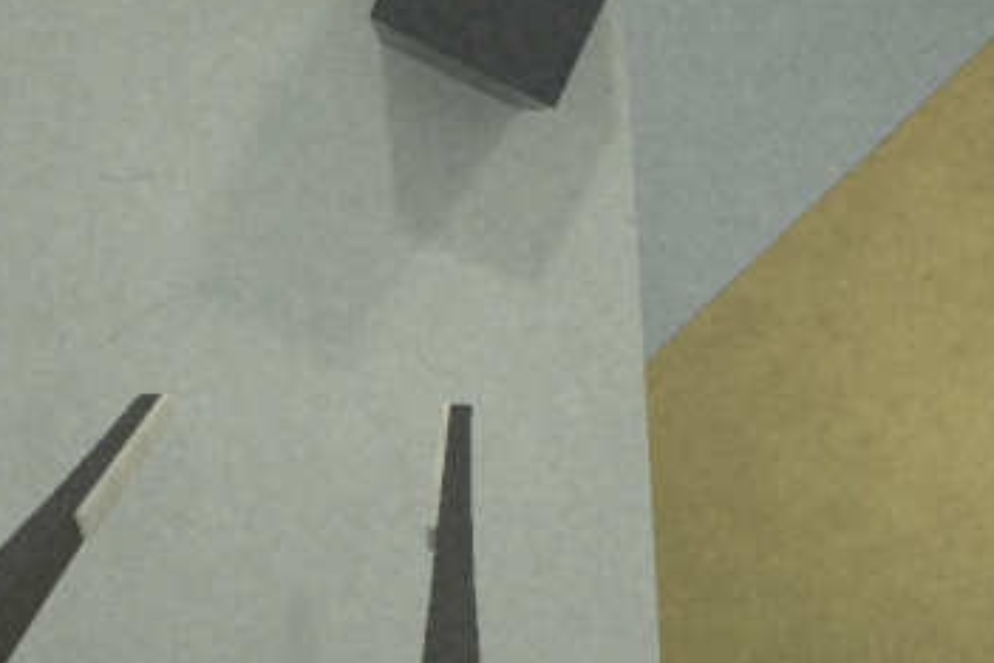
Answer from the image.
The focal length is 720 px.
Prompt: Figure out whether pixel column 250, row 29 lies left or right of the hand.
Response: left

Prompt: How much more forward travel do the fingers need to be level with pixel column 250, row 29? (in mm)
Response: 109

Prompt: If I want the jaws centered on pixel column 250, row 29 vertically in the wrist view, how far up or down do I go? (in mm)
Response: up 51

